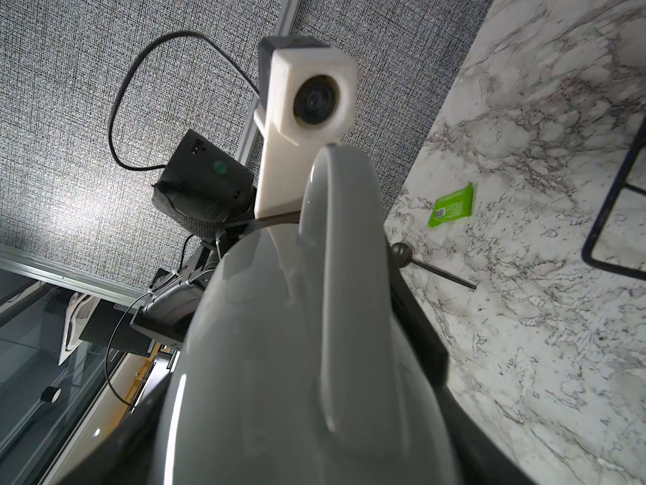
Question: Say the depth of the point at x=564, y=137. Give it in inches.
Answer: ~14.2 inches

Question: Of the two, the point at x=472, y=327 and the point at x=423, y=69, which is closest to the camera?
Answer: The point at x=472, y=327

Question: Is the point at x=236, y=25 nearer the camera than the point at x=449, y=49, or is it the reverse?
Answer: The point at x=236, y=25

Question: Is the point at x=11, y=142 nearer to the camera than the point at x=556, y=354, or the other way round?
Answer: The point at x=556, y=354

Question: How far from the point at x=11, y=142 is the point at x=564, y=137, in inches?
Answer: ~40.3 inches

